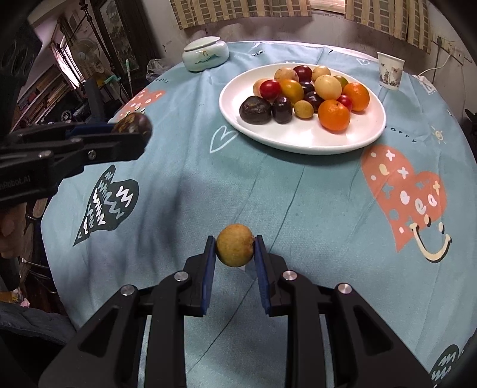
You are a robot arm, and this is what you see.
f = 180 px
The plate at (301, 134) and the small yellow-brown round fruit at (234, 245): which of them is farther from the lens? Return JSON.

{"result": "plate"}

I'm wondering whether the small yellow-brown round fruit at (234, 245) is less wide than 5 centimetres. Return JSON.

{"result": true}

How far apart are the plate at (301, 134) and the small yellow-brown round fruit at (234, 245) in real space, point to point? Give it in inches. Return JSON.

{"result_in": 7}

